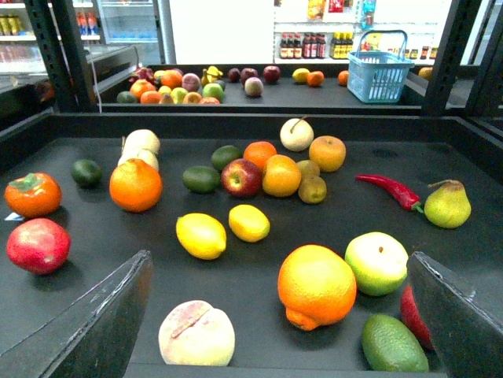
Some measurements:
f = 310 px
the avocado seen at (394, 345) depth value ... 12.6 inches
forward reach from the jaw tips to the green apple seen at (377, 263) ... 9.3 inches
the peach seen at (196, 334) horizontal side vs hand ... left
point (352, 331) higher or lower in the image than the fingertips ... lower
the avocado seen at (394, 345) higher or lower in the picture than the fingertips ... lower
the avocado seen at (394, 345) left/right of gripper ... right
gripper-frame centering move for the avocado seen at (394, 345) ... right 5.5 inches, down 8.9 inches
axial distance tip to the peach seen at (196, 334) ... 5.0 inches
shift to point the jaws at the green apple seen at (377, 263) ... right 6.3 inches, down 8.6 inches
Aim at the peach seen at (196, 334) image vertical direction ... down
